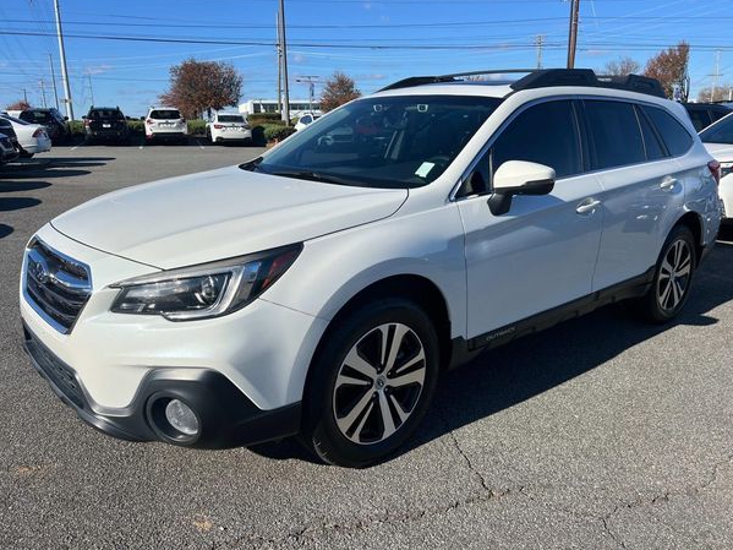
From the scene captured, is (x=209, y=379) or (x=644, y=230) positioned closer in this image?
(x=209, y=379)

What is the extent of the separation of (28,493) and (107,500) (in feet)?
1.16

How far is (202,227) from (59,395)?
97 cm

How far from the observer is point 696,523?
8.84 feet

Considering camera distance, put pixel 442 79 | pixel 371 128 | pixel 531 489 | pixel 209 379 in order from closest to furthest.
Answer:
pixel 209 379 → pixel 531 489 → pixel 371 128 → pixel 442 79

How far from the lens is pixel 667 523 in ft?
8.81

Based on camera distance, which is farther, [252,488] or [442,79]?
[442,79]

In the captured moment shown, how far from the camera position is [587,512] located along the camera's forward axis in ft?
9.01

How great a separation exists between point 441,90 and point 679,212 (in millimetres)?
2115

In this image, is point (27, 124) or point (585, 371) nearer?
point (585, 371)

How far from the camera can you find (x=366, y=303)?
2.87 meters

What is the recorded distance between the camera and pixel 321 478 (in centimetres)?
295

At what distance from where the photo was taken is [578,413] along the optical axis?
11.8 feet

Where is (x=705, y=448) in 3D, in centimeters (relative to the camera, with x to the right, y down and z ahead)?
(173, 89, 328)

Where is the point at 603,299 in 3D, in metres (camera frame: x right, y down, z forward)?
(1.58, 0.16, 4.28)

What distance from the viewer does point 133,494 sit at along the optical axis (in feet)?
9.15

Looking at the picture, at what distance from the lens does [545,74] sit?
12.9 feet

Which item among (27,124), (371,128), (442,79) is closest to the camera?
(371,128)

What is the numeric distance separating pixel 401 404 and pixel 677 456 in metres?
1.40

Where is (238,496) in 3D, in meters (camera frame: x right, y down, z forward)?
(-0.56, 0.96, 2.80)

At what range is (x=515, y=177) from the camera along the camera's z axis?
3.19 meters

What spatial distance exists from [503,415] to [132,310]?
207cm

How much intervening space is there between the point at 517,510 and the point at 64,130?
31.0 m
